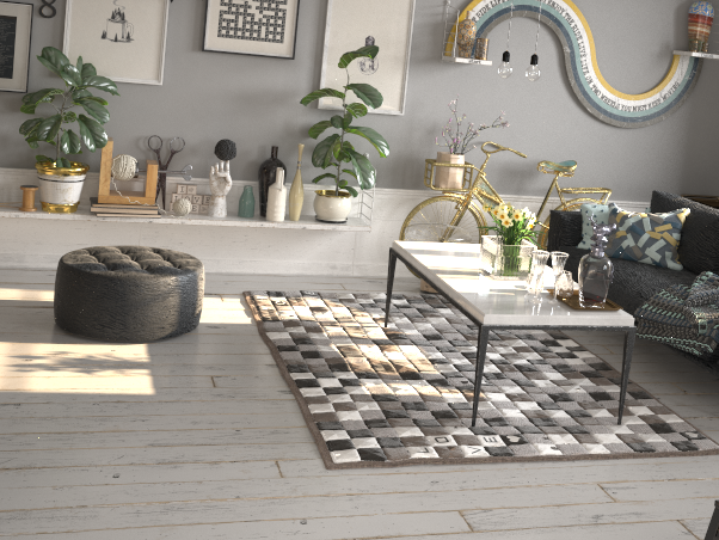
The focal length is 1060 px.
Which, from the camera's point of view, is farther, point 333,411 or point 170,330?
point 170,330

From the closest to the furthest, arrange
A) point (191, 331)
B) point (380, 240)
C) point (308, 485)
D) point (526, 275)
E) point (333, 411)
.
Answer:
point (308, 485) < point (333, 411) < point (526, 275) < point (191, 331) < point (380, 240)

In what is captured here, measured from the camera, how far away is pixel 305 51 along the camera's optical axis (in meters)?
6.70

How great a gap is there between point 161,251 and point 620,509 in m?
2.94

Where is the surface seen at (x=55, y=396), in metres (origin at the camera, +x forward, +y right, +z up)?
(4.61, -1.25, -0.51)

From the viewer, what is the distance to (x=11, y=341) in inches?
207

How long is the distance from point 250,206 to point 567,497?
3273 millimetres

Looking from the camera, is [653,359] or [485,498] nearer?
[485,498]

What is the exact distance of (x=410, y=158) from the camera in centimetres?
704

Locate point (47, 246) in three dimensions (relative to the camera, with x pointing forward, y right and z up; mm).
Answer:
(6631, -1882, 154)

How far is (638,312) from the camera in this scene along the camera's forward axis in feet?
18.1

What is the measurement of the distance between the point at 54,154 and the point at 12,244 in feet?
1.93

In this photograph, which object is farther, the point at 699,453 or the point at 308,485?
the point at 699,453

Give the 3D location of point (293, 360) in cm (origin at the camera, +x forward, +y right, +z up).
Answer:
(524, -31, -43)

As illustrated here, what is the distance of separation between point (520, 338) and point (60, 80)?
3116mm

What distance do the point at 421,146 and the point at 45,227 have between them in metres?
2.40

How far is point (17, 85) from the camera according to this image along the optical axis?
250 inches

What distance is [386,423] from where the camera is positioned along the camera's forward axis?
4525 millimetres

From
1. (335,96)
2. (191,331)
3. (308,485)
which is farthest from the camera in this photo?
(335,96)

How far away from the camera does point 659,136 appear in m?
7.45

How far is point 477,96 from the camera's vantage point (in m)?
7.05

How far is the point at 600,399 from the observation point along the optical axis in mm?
5055

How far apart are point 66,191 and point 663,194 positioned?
3.66 meters
